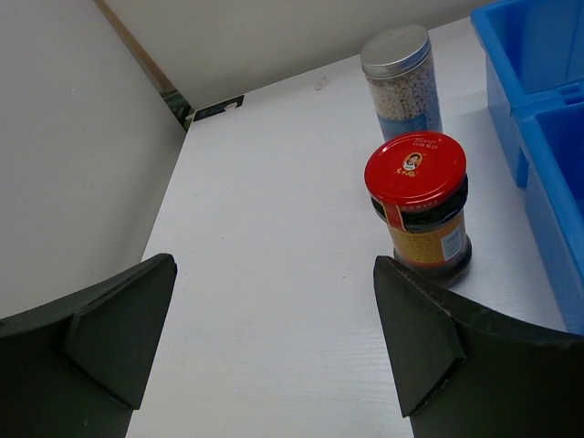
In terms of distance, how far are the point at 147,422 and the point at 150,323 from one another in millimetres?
311

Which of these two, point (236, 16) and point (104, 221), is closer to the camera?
point (104, 221)

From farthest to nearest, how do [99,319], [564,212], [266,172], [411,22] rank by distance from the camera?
1. [411,22]
2. [266,172]
3. [564,212]
4. [99,319]

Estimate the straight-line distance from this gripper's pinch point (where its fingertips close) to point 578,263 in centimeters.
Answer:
16.6

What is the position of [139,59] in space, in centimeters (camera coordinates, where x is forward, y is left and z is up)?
(65.7, 27.0, 30.1)

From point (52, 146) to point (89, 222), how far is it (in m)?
0.112

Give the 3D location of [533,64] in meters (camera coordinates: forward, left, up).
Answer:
(0.370, -0.260, 0.166)

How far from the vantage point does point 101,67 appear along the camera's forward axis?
22.36 inches

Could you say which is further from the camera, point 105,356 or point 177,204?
point 177,204

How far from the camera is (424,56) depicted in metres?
0.291

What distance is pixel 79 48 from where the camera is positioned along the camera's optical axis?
53.4 cm

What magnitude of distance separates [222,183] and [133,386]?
0.444 metres

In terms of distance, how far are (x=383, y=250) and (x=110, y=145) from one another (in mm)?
452

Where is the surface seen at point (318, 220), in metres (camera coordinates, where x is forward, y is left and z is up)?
(0.423, -0.040, 0.003)

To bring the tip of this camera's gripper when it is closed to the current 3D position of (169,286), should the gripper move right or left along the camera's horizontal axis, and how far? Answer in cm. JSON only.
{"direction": "left", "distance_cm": 4.2}

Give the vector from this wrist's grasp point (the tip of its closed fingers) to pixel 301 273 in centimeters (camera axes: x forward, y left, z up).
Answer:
(24.2, -2.3, -3.8)

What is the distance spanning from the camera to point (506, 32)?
34.8 cm

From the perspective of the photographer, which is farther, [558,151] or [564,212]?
[558,151]

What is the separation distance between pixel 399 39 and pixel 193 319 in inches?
14.04

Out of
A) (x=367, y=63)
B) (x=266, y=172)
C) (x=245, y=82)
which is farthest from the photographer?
(x=245, y=82)

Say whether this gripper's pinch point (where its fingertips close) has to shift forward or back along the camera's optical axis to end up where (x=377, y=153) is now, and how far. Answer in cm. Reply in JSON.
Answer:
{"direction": "forward", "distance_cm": 11.0}

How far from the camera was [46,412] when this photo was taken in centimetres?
7.4

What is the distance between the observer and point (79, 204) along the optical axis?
1.640 ft

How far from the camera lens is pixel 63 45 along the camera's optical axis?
1.671 ft

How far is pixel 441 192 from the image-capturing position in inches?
8.72

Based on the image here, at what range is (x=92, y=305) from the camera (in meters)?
0.091

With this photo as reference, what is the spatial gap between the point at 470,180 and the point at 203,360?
0.340m
